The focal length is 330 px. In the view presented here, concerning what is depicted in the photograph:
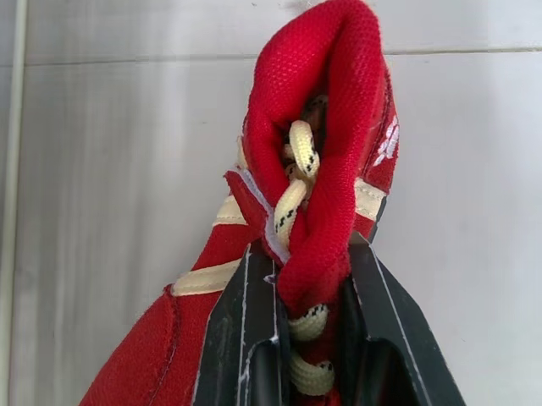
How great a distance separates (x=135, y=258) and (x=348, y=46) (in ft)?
0.452

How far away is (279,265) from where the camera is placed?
72mm

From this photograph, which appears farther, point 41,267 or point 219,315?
point 41,267

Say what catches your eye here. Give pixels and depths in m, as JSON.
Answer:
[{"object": "red shoe", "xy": [323, 127], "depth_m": 0.085}]

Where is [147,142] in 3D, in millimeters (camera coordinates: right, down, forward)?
(-62, -33, 170)

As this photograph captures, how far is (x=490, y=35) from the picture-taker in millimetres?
153

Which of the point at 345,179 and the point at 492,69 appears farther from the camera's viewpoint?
the point at 492,69

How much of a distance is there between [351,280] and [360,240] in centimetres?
1.6

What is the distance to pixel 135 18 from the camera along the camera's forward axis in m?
0.173

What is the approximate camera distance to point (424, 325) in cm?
6.2

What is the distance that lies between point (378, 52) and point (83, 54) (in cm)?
16.6

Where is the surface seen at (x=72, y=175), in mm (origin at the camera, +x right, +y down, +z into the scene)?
(-101, -16, 170)

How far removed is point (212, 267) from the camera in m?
0.098

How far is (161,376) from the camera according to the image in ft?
0.270

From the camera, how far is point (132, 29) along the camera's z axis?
6.83 inches

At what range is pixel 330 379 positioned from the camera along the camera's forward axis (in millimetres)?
69

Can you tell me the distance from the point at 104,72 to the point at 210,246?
0.129 meters
